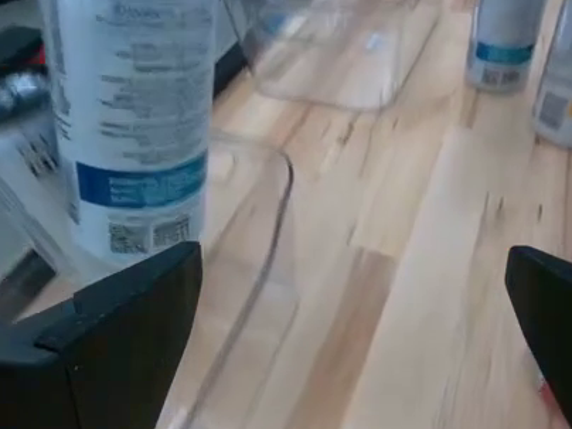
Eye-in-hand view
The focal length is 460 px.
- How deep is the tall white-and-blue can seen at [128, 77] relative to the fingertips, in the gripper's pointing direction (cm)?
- About 6.1 centimetres
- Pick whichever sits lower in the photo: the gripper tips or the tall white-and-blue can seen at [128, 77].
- The gripper tips
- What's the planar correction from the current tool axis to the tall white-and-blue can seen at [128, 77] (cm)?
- 7.4 centimetres to the left, 3.7 centimetres up
